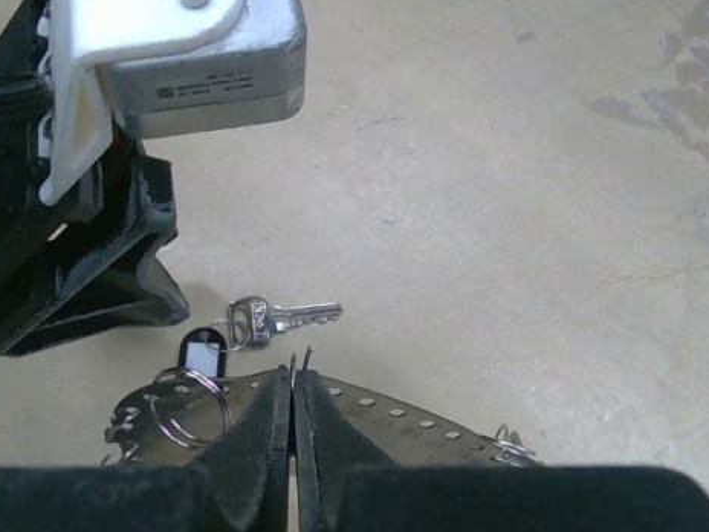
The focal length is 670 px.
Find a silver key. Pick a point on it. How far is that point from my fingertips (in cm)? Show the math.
Where the fingertips would meet: at (294, 366), depth ≈ 14.8 cm
Silver key: at (260, 320), depth ≈ 30.7 cm
Ahead = object depth - fingertip depth = 30.7 - 14.8 = 15.9 cm
Right of the fingertips ≈ -1.8 cm
Down from the fingertips ≈ 0.7 cm
Distance = √(ahead² + right² + down²) = √(15.9² + (-1.8)² + 0.7²) = 16.0 cm
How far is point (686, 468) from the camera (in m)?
0.270
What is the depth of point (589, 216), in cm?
31.9
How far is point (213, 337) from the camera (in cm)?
30.4
